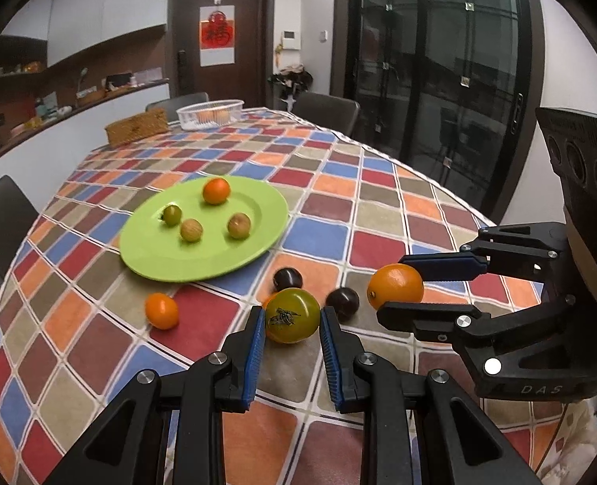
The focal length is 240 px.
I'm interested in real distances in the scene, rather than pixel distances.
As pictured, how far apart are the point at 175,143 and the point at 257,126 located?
0.272 metres

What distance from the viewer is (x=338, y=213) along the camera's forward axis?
0.333 meters

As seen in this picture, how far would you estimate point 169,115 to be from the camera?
99.3cm

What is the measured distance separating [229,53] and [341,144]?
6.829 feet

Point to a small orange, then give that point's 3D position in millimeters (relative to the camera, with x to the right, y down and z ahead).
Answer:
(161,310), at (-111, 54, 169)

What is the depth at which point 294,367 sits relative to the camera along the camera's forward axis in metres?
0.166

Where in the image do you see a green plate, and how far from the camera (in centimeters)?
[200, 260], 23.8 centimeters

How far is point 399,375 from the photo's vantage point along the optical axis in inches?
2.63

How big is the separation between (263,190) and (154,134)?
733 mm

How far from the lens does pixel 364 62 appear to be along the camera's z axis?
1455 mm

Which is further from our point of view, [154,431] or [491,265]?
[491,265]

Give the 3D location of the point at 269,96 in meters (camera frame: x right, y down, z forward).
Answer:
(-0.274, -1.439, 2.078)

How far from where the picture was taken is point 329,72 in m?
1.640

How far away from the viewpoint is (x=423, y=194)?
407 millimetres

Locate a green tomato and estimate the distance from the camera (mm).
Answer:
[292,315], 117 mm

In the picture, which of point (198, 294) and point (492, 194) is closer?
point (198, 294)

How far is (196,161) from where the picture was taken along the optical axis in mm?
484

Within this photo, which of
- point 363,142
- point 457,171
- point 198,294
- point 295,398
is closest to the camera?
point 295,398

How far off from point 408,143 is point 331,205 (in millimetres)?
1375

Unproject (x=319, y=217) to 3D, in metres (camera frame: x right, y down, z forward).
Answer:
(0.027, -0.033, 0.321)
